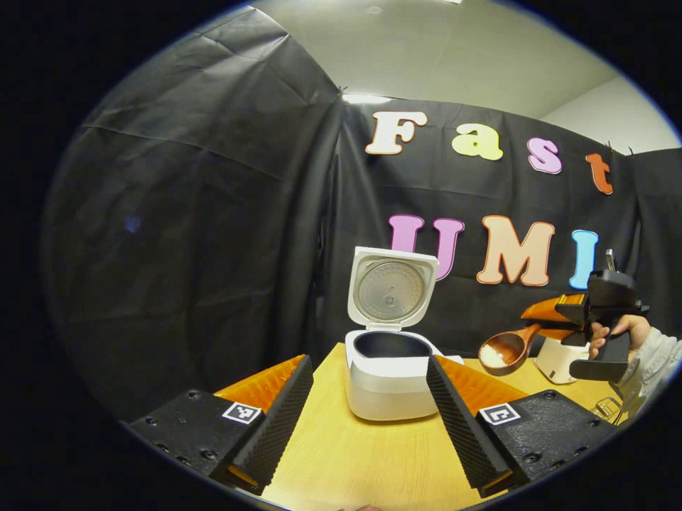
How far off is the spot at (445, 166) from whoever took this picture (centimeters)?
Maybe 80.6 centimeters.
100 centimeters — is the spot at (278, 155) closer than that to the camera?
Yes.
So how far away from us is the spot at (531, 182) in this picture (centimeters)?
It's 64.4 centimeters away.
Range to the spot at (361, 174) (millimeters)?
About 948 millimeters.
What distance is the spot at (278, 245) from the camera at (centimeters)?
68.7 centimeters.
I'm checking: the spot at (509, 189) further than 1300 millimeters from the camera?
No.
